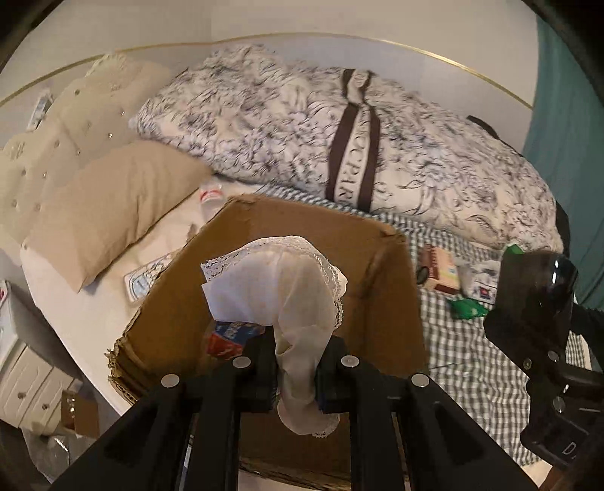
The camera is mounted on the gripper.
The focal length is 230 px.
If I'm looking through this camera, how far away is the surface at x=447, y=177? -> Close to 18.4 in.
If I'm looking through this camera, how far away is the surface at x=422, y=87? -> Close to 32.3 in.
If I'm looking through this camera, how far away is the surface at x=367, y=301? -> Close to 13.4 in.
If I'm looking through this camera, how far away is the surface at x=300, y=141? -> Close to 20.3 in.
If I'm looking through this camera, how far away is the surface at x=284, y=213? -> Close to 11.4 in.
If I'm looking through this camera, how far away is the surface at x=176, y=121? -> Close to 19.7 in.
